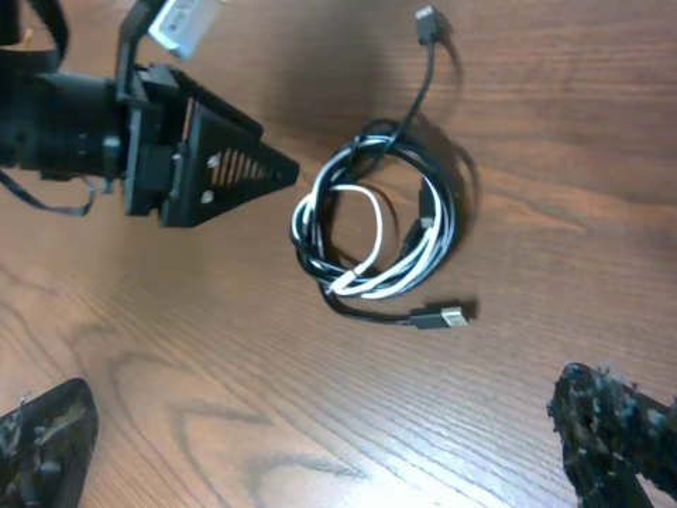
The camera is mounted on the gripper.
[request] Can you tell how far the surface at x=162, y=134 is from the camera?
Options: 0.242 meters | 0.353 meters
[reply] 0.242 meters
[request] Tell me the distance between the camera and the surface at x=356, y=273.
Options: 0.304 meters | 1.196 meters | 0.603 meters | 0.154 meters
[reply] 0.304 meters
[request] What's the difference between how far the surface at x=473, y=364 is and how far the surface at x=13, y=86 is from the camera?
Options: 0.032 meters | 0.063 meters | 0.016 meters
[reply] 0.063 meters
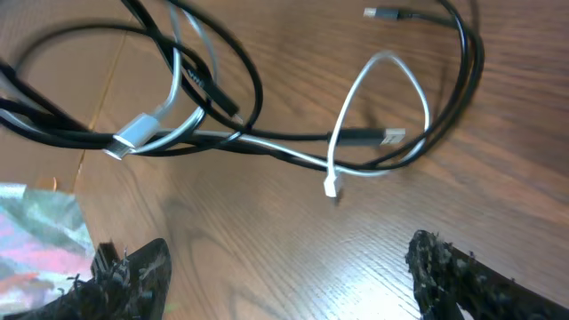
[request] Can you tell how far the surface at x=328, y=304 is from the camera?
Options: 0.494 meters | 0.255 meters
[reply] 0.255 meters
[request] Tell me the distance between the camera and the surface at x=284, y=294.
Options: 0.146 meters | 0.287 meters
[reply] 0.287 meters
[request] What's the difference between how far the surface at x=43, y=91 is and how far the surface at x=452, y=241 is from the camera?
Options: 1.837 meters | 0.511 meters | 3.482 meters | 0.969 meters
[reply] 0.511 meters
